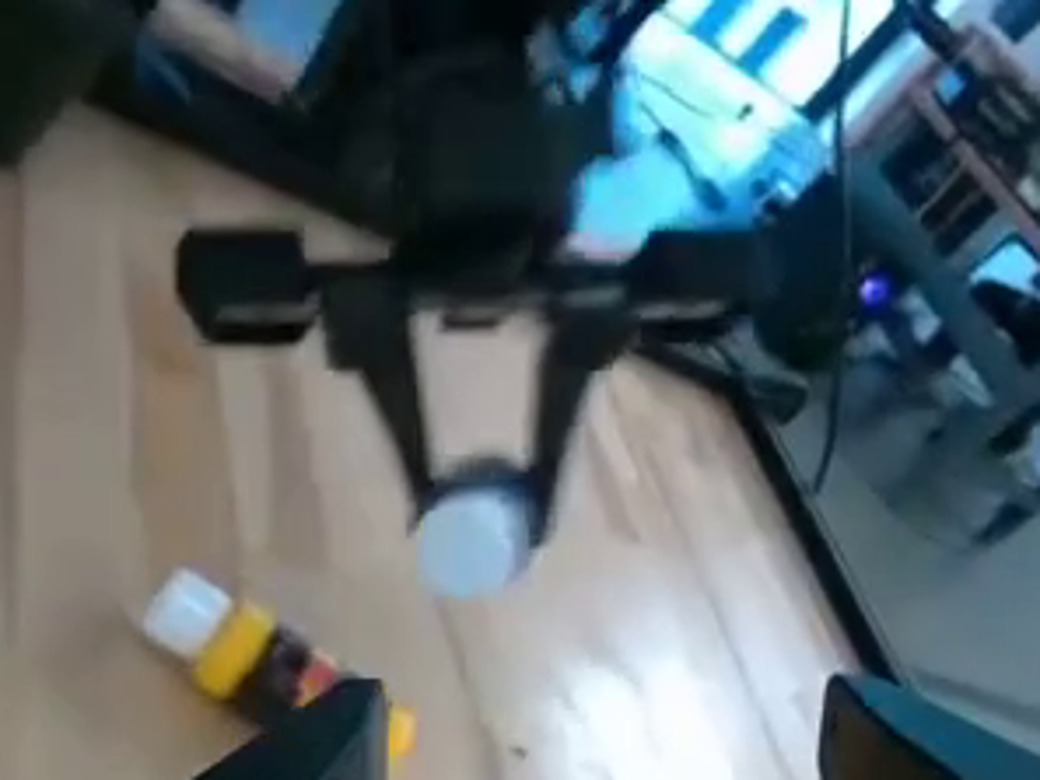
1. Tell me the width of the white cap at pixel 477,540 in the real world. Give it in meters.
Just about 0.036 meters.
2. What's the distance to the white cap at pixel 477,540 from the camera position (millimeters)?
The camera is 367 millimeters from the white cap at pixel 477,540.
